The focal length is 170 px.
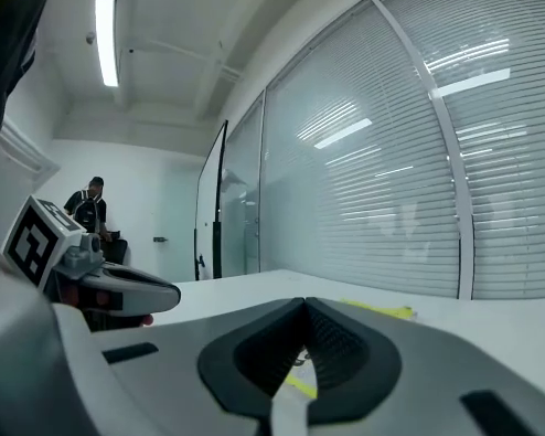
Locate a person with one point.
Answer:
(88, 205)

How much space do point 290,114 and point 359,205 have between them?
732 mm

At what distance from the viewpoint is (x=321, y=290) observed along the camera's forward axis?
49.4 cm

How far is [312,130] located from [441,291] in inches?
32.70

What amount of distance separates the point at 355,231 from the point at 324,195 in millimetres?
208

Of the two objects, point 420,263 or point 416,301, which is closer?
point 416,301

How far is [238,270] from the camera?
1.443 meters

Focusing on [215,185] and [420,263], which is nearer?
[420,263]

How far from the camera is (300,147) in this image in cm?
82.7

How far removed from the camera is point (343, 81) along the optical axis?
0.587 m

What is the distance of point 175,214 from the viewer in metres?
2.487

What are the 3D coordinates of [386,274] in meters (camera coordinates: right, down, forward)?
(0.356, 0.182, 0.436)

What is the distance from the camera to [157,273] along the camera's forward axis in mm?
2250

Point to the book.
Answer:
[380,311]

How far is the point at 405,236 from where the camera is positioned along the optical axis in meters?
0.394

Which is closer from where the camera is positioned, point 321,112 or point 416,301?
point 416,301

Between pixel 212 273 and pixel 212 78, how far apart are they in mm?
2532

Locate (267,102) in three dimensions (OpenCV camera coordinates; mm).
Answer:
(-68, -931, 1201)

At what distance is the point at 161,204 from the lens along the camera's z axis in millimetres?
2389
